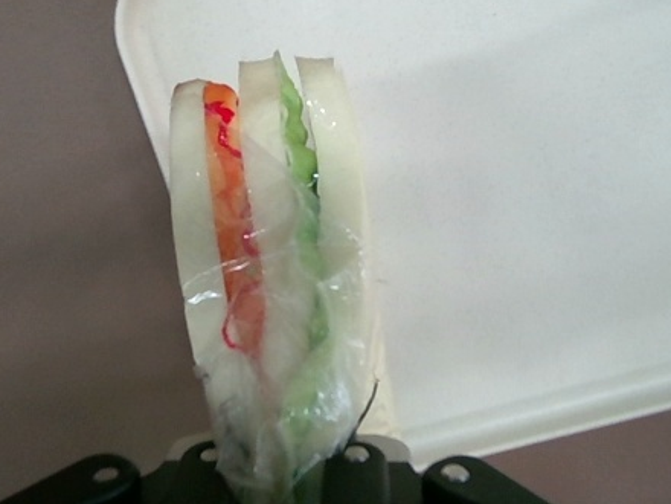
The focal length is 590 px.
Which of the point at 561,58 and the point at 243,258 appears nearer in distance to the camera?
the point at 243,258

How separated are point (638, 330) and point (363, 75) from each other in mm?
186

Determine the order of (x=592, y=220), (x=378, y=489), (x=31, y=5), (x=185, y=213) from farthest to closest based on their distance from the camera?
(x=592, y=220), (x=31, y=5), (x=185, y=213), (x=378, y=489)

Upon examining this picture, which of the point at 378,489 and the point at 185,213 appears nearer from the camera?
the point at 378,489

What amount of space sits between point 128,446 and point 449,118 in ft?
0.767

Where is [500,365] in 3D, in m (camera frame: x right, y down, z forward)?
(0.084, 0.057, 0.301)

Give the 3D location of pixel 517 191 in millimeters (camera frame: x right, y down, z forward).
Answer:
(85, -28, 273)

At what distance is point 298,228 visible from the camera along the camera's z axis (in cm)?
12.7

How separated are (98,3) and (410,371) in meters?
0.223

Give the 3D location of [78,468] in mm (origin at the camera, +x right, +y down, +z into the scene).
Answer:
(-47, 40, 112)

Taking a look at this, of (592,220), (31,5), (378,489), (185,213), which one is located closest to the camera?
(378,489)

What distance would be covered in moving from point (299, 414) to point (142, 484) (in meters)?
0.034

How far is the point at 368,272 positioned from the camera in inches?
5.30

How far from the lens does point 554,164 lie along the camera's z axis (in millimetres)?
269

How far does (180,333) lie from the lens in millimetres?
297

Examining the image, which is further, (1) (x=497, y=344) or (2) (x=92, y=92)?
(1) (x=497, y=344)

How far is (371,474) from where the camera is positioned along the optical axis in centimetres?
11.3

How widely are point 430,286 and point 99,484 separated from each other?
20.1 centimetres

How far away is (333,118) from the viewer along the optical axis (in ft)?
0.457

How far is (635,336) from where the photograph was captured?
0.297 metres

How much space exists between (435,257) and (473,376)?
68mm

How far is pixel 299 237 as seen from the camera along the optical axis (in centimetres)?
12.7

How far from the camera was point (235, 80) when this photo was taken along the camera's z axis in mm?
256
